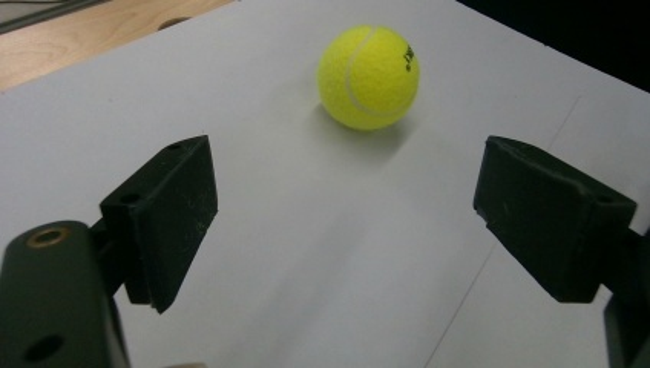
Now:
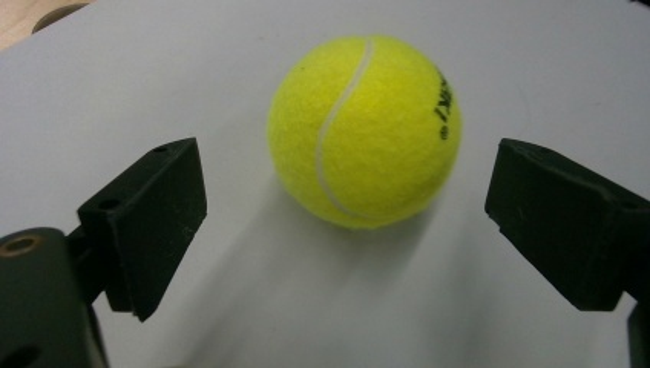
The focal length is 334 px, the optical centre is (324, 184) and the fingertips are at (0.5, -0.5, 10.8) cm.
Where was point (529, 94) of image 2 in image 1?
[473, 87]
